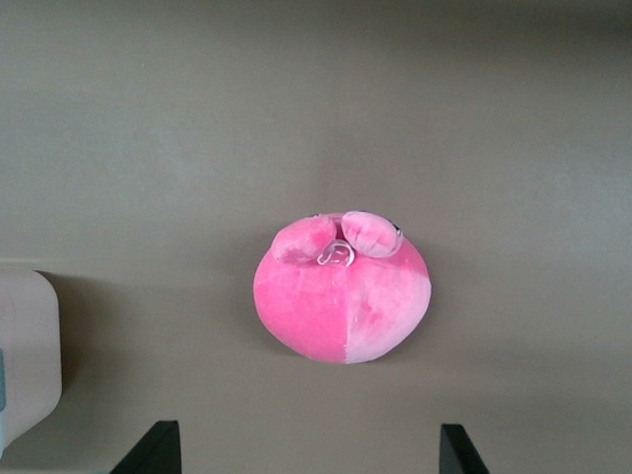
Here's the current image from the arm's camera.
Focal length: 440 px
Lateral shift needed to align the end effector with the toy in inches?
0.5 inches to the right, roughly.

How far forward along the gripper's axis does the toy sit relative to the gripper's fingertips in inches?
About 9.9 inches, forward only.

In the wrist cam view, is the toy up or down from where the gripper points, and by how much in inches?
Target offset 0.6 inches up.

